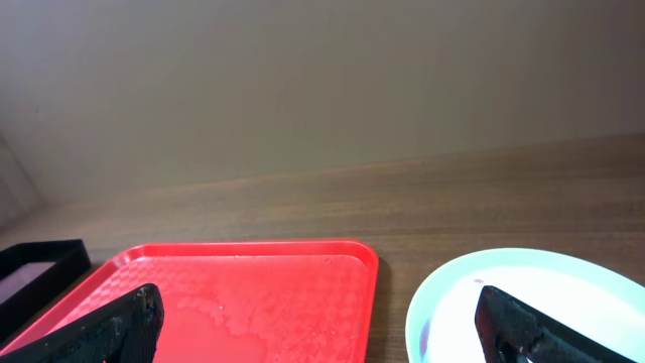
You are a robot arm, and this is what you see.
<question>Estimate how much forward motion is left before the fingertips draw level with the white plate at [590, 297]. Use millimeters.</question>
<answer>132 millimeters.</answer>
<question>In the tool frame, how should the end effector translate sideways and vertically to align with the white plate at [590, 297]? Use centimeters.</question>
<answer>Right: 22.2 centimeters; down: 12.8 centimeters.</answer>
